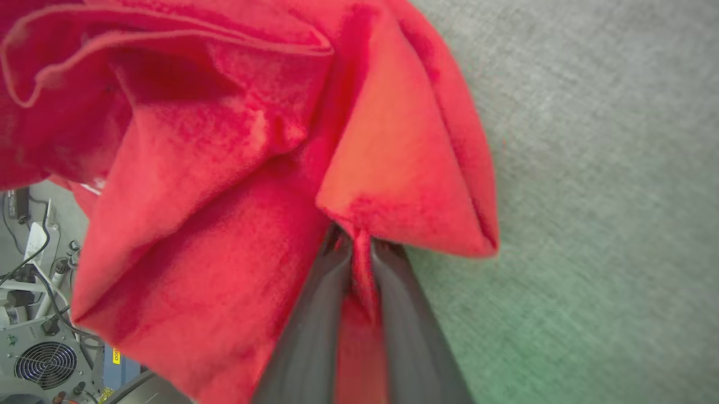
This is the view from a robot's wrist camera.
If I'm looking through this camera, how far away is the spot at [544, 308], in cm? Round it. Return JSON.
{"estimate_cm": 8}
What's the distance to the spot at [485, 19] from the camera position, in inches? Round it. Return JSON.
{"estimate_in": 3}
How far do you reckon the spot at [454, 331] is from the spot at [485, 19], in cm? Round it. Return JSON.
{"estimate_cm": 10}
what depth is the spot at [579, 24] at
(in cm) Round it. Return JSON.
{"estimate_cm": 7}
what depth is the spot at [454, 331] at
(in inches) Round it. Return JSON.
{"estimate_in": 3}
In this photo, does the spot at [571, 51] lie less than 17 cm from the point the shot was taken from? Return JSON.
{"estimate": true}
